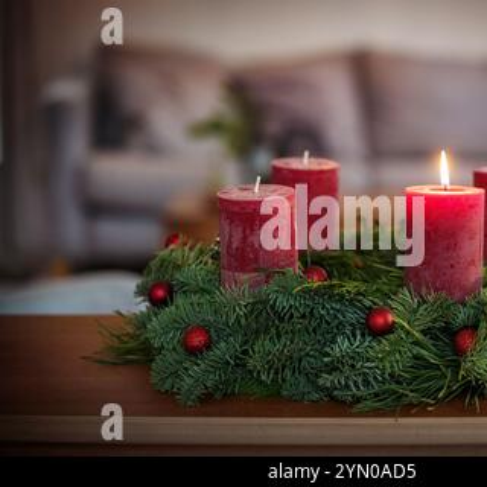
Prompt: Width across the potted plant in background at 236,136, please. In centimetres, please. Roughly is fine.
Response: About 18 centimetres.

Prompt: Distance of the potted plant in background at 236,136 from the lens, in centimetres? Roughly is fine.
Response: About 415 centimetres.

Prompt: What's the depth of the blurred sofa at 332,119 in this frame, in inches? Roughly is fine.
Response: About 185 inches.

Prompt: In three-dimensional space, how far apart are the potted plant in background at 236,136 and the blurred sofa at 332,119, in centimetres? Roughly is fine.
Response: About 61 centimetres.

